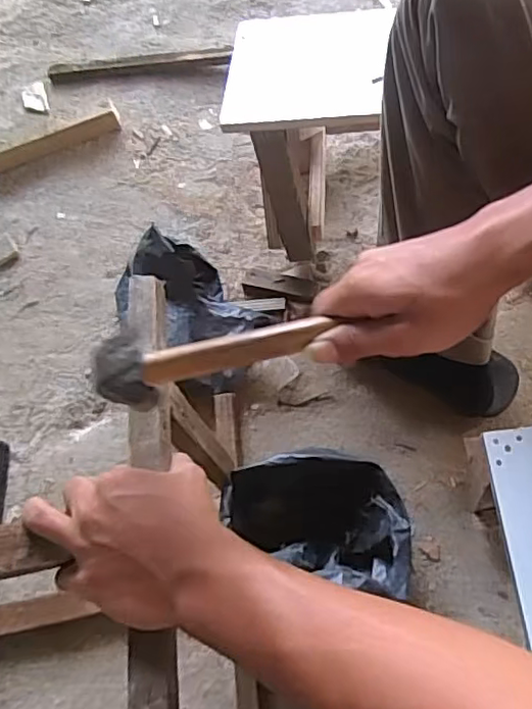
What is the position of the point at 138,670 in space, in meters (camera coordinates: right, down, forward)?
(-0.070, 0.178, 0.407)

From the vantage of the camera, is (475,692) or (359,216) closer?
(475,692)

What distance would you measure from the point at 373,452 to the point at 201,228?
0.440 m

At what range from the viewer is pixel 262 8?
3.722 ft

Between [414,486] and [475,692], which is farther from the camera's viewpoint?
[414,486]

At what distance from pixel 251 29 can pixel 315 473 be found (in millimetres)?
574

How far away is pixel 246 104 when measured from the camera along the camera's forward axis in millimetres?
789

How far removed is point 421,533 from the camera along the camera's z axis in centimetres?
71.7

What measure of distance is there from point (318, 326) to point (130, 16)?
3.647 feet

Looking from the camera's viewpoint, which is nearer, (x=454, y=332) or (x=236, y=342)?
(x=454, y=332)

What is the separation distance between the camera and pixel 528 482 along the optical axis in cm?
50.3

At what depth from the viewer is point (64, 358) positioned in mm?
896

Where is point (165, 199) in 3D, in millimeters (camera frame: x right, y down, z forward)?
(-160, -263, 972)

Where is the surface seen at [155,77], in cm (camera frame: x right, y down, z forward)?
(-20.6, -52.8, 106.8)

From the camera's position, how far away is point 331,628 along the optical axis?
1.034 ft

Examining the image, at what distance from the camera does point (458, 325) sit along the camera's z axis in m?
0.330

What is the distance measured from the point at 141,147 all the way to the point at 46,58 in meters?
0.354

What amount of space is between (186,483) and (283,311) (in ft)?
1.485

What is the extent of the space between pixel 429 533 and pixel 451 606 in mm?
74

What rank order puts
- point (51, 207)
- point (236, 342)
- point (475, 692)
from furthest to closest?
point (51, 207) > point (236, 342) > point (475, 692)

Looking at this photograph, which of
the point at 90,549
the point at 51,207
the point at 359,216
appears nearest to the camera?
the point at 90,549

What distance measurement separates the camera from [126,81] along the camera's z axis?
1.081 metres

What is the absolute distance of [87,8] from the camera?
1.212m
